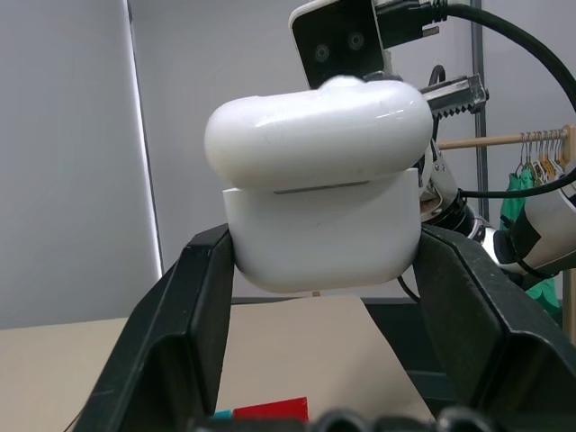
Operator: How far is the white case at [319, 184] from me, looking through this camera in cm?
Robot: 8.0 cm
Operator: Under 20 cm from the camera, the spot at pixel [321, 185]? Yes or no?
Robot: Yes
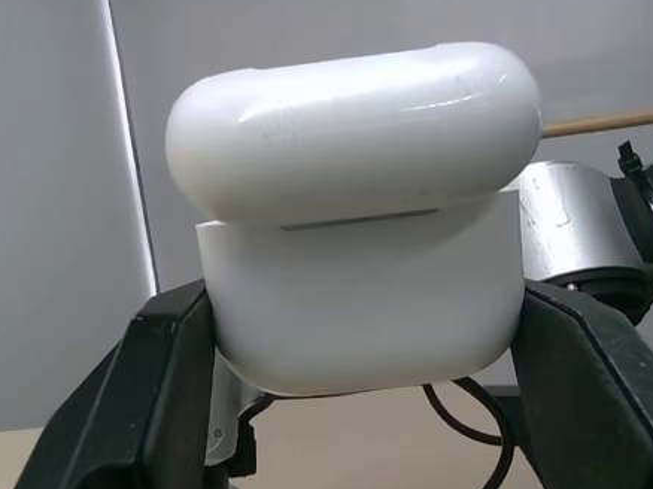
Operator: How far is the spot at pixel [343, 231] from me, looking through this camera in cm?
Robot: 8.5 cm
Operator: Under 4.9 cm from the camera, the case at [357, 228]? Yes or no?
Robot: No
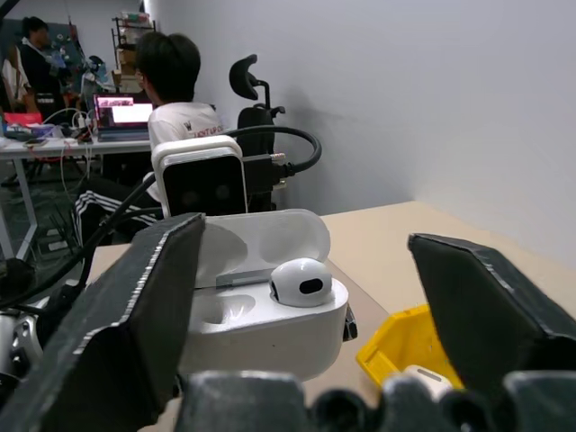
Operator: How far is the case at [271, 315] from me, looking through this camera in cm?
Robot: 10.7 cm
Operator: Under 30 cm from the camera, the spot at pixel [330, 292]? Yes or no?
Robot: Yes
